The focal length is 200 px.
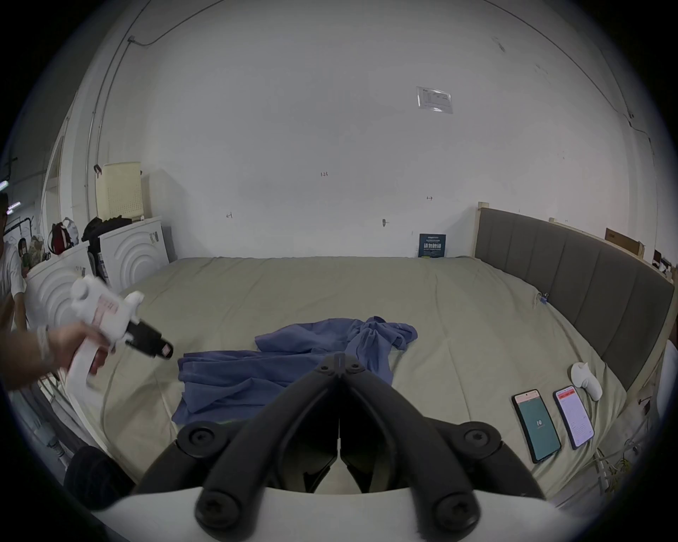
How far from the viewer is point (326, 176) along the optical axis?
104.4 centimetres

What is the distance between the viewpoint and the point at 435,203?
104.9 centimetres

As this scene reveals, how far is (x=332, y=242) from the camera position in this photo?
1.179 metres

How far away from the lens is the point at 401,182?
1027mm

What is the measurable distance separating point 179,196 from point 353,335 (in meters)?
1.561

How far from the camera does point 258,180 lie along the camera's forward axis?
1.069 m

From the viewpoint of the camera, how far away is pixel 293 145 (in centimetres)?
98.4

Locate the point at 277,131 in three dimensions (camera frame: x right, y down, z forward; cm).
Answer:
(-36.0, -81.7, 95.5)

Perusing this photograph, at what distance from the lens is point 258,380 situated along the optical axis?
1.054 feet

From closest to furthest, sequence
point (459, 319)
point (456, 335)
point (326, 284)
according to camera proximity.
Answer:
point (456, 335)
point (459, 319)
point (326, 284)

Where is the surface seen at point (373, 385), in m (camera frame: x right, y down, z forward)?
(0.015, 0.049, 0.075)

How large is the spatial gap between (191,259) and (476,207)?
190.2cm

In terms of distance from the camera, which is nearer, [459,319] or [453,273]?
[459,319]

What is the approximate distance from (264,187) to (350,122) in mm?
631

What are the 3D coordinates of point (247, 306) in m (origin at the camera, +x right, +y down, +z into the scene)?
(-0.300, 0.116, 0.606)

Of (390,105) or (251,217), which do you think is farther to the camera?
(251,217)

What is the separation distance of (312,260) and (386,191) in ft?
1.861

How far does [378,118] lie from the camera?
89.7cm

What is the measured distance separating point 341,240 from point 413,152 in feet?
2.195

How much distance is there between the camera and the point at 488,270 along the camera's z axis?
784 mm

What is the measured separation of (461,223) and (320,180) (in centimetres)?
89.0

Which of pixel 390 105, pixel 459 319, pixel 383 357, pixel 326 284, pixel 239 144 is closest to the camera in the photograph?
pixel 383 357

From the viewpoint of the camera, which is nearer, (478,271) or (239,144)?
(478,271)
